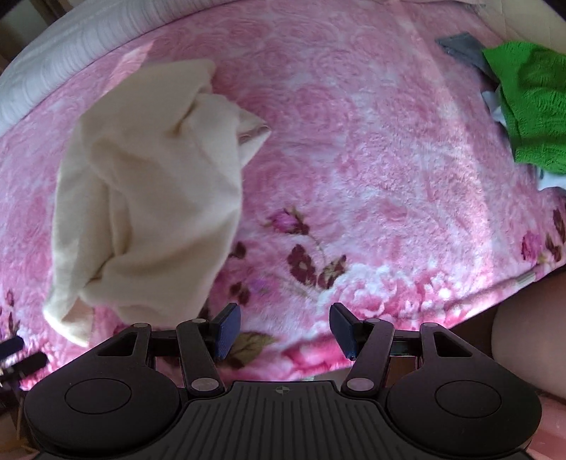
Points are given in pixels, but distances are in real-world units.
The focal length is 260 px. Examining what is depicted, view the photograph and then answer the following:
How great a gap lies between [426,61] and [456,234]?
38.7 cm

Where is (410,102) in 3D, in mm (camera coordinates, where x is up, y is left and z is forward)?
(255, -229, 366)

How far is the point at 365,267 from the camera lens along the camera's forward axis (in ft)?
1.04

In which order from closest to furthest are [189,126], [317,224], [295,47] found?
[189,126]
[317,224]
[295,47]

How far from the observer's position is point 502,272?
29.9cm

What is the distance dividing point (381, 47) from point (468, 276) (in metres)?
0.47

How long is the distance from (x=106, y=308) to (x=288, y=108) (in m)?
0.42

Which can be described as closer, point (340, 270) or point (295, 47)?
point (340, 270)

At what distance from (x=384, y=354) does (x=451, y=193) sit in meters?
0.36

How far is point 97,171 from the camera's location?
270mm

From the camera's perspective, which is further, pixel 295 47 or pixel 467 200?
pixel 295 47

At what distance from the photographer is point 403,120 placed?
1.178 feet

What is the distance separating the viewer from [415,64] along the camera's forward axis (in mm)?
387

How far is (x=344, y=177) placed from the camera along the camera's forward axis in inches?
13.60

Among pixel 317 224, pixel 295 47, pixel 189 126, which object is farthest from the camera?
pixel 295 47

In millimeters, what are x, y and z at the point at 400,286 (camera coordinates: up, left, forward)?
(-47, -155, 310)

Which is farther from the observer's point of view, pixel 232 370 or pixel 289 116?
pixel 289 116

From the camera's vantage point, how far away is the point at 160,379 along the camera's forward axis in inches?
2.28

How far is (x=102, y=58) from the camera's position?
1.552 feet

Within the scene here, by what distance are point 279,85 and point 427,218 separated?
0.32 m

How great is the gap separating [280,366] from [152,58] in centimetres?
67.4

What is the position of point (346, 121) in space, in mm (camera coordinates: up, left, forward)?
(198, -104, 365)

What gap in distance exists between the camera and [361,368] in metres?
0.07
